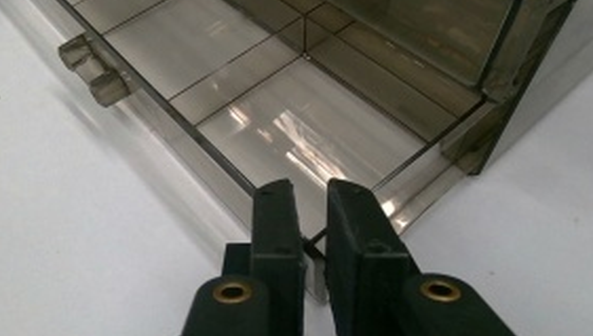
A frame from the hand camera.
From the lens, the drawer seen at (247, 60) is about 18.9 centimeters away.
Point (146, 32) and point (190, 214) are 9.8 centimeters apart.
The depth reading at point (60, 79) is 18.3 centimeters.
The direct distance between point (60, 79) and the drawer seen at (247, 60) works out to 7.7 centimeters.
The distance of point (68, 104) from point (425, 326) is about 16.2 centimeters.
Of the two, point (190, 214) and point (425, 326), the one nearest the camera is point (425, 326).
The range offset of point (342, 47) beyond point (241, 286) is 11.6 centimeters.
